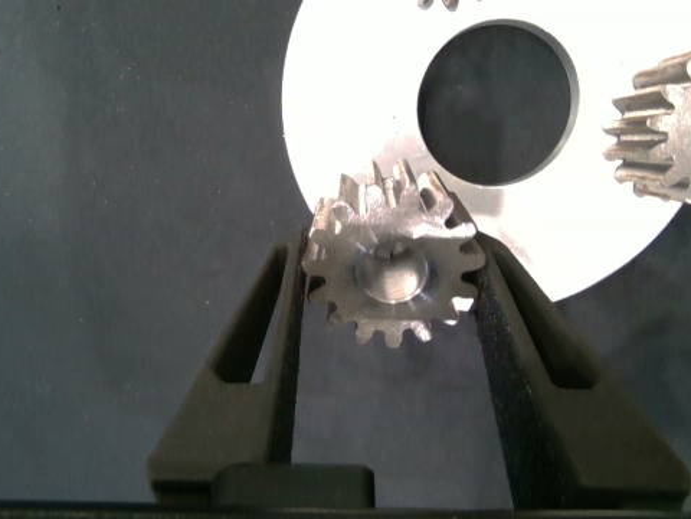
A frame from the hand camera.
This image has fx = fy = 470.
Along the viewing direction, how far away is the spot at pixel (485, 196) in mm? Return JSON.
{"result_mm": 156}
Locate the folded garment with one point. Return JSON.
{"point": null}
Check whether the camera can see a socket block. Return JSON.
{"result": false}
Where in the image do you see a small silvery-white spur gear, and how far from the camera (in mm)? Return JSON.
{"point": [390, 274], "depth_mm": 110}
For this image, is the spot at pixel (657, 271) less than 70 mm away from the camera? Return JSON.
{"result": false}
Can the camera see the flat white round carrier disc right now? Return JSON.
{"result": true}
